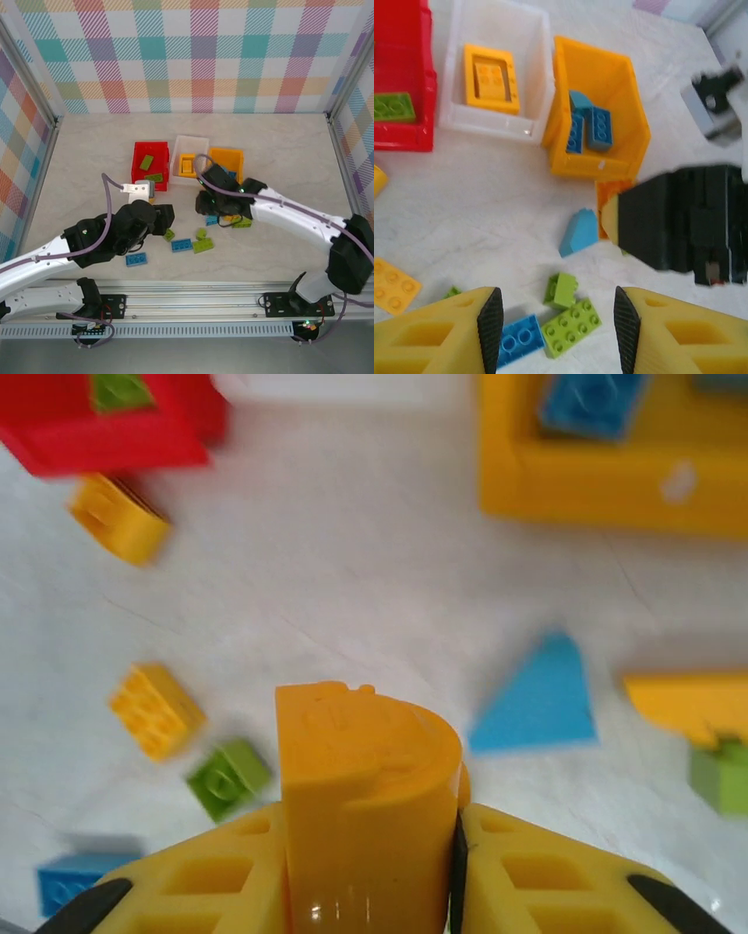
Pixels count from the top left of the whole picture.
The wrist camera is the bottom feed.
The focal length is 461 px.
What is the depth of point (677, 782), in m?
0.19
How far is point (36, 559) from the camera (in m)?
0.30
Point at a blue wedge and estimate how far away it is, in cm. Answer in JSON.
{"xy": [537, 700], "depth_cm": 17.3}
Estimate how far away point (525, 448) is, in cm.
15.9
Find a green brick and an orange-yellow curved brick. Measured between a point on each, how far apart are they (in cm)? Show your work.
Green brick: at (719, 777), depth ≈ 15.6 cm
Orange-yellow curved brick: at (367, 794), depth ≈ 6.4 cm
Offset across the image ≈ 12.3 cm
Depth offset = 15.6 - 6.4 = 9.2 cm
Straight-line distance = √(offset across the image² + depth offset²) = √(12.3² + 9.2²) = 15.4 cm
